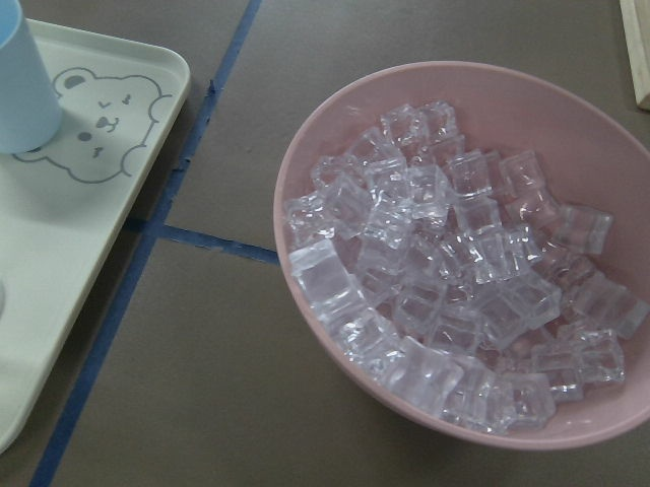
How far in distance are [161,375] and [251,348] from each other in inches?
2.02

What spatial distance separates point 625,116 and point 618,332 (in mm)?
233

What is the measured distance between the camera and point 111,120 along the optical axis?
343 mm

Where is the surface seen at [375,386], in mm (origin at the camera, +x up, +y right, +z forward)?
(-53, 19, 180)

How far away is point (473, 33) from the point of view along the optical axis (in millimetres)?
421

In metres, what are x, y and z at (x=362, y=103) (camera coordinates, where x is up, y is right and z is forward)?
(0.076, 0.019, 0.252)

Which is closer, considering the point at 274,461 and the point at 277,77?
the point at 274,461

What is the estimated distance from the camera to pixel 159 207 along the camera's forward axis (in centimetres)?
31.5

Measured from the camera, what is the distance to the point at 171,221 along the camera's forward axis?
31.1 centimetres

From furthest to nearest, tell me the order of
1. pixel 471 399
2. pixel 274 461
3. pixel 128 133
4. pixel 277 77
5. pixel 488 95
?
1. pixel 277 77
2. pixel 128 133
3. pixel 488 95
4. pixel 274 461
5. pixel 471 399

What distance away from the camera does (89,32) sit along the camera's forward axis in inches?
14.61

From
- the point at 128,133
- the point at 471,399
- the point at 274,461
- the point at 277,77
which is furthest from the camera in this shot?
the point at 277,77

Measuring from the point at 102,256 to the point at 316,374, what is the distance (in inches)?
5.77

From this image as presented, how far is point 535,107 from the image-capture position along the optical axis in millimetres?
270

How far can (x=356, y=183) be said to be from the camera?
0.832ft

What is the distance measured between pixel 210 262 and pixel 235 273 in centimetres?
1.8

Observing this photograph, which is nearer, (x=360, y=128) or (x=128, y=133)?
(x=360, y=128)

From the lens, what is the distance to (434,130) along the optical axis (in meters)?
0.277

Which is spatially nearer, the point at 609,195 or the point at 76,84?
the point at 609,195

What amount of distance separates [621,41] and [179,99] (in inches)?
15.71

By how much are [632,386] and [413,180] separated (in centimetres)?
14.6

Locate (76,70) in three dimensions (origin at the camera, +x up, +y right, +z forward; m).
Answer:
(0.135, -0.191, 0.362)

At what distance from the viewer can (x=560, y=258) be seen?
260 millimetres
